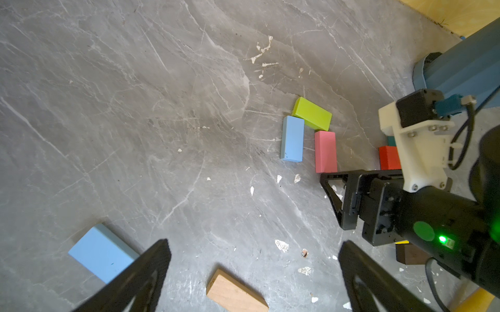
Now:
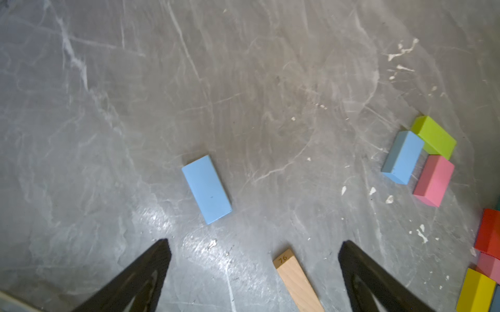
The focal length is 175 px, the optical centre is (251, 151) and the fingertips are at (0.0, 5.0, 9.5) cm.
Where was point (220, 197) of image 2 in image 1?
[122, 259]
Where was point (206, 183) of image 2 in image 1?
[102, 253]
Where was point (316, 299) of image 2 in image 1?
[259, 300]
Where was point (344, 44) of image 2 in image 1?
[206, 66]
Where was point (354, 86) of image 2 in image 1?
[228, 97]
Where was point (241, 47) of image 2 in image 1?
[101, 108]
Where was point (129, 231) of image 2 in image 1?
out of view
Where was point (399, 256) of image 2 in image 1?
[323, 221]
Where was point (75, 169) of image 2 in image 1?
out of view
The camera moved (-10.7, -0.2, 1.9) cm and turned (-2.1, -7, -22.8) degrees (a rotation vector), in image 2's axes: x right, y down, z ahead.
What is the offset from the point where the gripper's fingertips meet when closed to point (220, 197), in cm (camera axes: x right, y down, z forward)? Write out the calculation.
In image 1: (122, 259)
Lens distortion: small
Without the rotation = (122, 259) rotated by (2.1, 7, 22.8) degrees = (127, 194)
Shift in x = 127 - 220 = -93 px
Pixels from centre = 127 - 251 = -124 px
Depth = (focal length · move right - pixels from centre · move ahead) / shift = (175 · (-10.7) - (-124) · 1.9) / (-93) = (-1872.5 - (-235.6)) / (-93) = -1636.9 / (-93) = 17.6 cm
Right of the camera ≈ -3.0 cm
Down from the camera ≈ 4.3 cm
Offset = (right, down, depth) - fingertips = (-3.0, 4.3, 17.6) - (0.0, 5.0, 9.5) = (-3.0, -0.7, 8.1) cm
Between the fingers? no
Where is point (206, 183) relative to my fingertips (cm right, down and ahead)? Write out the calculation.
In image 1: (102, 253)
Lens distortion: small
Without the rotation = (102, 253) rotated by (2.1, 7, 22.8) degrees = (114, 181)
Shift in x = 114 - 206 = -92 px
Pixels from centre = 114 - 251 = -137 px
Depth = (focal length · move right - pixels from centre · move ahead) / shift = (175 · (-10.7) - (-137) · 1.9) / (-92) = (-1872.5 - (-260.3)) / (-92) = -1612.2 / (-92) = 17.5 cm
Right of the camera = (x - centre x) · depth / focal length = (206 - 251) · 17.5 / 175 = -4.5 cm
Down from the camera = (y - centre y) · depth / focal length = (183 - 151) · 17.5 / 175 = 3.2 cm
Offset = (right, down, depth) - fingertips = (-4.5, 3.2, 17.5) - (0.0, 5.0, 9.5) = (-4.5, -1.8, 8.0) cm
Between the fingers? no
